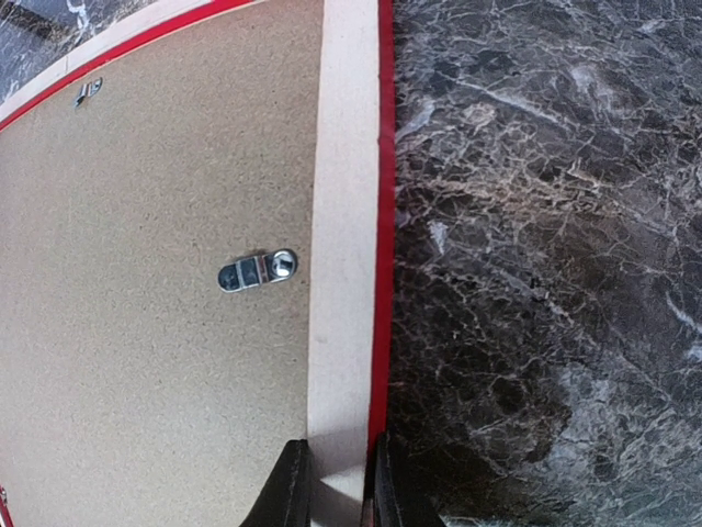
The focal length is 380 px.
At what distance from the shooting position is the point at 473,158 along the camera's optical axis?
9.6cm

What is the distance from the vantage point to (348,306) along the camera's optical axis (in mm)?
87

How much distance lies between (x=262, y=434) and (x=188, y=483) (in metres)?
0.04

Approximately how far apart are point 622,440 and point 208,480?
0.13 metres

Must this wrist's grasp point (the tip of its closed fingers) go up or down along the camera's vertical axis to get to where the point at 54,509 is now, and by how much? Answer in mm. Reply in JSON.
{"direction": "down", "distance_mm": 97}

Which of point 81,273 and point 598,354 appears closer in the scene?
point 598,354

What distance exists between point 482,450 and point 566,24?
130 millimetres

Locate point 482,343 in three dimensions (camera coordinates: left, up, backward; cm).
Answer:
(-3.7, -2.1, -9.4)

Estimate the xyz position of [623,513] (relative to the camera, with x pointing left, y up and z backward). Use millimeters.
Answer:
(-87, -76, -75)

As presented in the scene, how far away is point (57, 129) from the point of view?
5.77 inches

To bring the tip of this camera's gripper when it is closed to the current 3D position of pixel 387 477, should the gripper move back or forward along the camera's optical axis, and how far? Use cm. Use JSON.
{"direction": "back", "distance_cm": 2.0}

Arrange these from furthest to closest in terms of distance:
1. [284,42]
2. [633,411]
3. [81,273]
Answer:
[81,273], [284,42], [633,411]

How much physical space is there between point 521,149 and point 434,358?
2.43 inches

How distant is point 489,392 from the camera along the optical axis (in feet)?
0.30

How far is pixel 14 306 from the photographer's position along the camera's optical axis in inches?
6.09

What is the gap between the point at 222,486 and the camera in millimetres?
109

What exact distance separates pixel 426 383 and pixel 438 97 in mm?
81

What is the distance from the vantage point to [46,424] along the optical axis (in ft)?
0.47

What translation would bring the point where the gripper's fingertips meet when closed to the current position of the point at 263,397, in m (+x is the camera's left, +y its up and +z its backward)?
(0.023, 0.012, -0.011)

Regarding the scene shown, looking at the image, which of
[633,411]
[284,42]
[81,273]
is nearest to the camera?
[633,411]

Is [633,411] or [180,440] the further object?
[180,440]

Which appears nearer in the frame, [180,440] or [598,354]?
[598,354]

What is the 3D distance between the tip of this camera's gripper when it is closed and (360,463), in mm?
11

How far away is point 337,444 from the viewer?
0.09 meters

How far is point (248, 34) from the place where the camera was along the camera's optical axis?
4.42 inches

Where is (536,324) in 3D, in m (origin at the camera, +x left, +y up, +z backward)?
(-0.051, -0.016, -0.089)

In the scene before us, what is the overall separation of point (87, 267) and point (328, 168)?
0.365 ft
